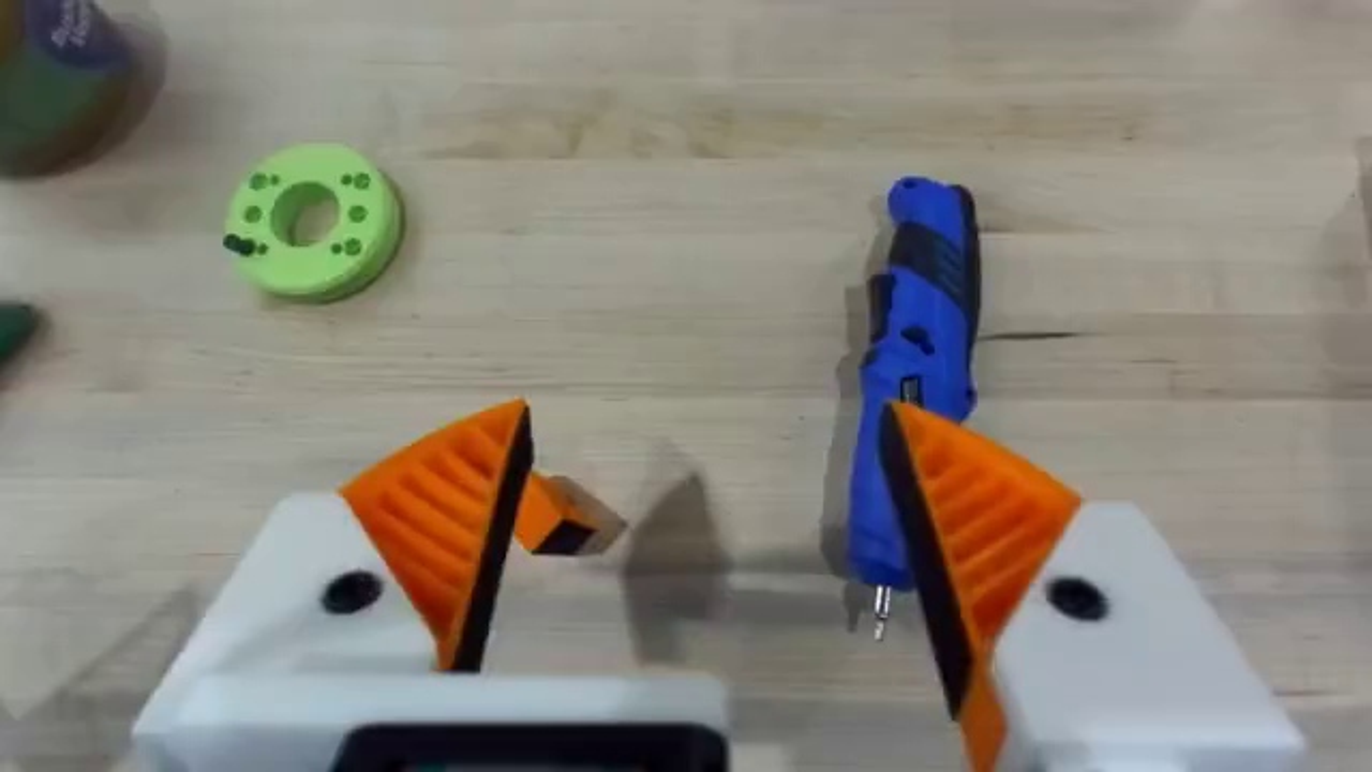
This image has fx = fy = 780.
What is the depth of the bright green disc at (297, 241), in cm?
40.7
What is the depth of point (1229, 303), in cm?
40.6
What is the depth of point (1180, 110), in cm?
43.3
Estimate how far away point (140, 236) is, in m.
0.440
